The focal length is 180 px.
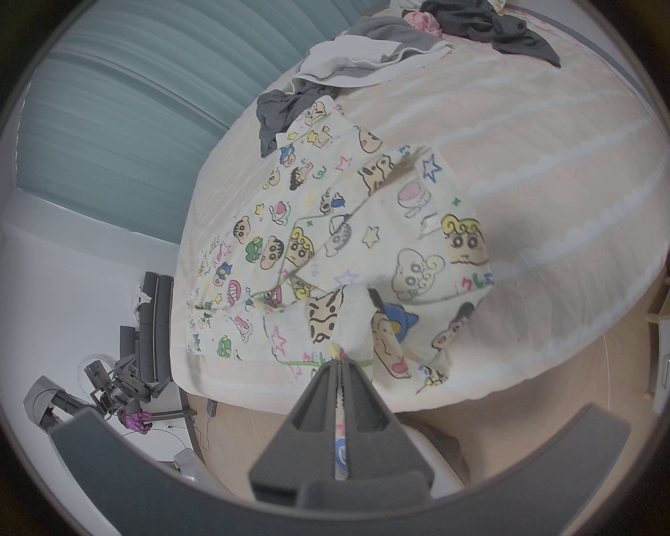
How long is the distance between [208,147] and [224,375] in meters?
1.697

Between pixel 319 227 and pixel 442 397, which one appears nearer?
pixel 442 397

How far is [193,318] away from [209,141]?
60.49 inches

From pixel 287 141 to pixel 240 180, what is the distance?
231 millimetres

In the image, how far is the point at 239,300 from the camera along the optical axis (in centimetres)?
28.6

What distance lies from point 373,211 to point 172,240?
264.6cm

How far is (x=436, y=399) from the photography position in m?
0.125

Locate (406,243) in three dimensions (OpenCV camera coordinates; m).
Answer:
(0.065, -0.022, 0.156)

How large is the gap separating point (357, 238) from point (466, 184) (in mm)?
124

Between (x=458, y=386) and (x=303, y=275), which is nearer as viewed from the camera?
(x=458, y=386)

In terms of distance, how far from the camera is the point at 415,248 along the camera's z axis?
15.2 cm

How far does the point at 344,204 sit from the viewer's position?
0.664 feet

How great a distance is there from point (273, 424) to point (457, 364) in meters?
1.061

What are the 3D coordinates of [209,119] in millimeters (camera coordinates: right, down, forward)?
(-943, -1120, 942)

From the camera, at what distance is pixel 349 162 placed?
216 millimetres

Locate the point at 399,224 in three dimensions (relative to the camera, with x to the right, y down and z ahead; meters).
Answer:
(0.062, -0.042, 0.163)

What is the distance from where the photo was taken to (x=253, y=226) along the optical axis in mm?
321

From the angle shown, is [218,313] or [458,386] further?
[218,313]

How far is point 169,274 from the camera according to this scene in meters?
1.677

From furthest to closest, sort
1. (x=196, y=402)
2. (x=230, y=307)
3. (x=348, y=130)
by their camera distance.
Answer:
1. (x=196, y=402)
2. (x=230, y=307)
3. (x=348, y=130)

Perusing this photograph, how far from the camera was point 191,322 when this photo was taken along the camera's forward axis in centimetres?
36.0

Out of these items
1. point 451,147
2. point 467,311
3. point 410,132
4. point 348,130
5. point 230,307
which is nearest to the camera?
point 467,311

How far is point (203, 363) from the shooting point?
0.348 metres
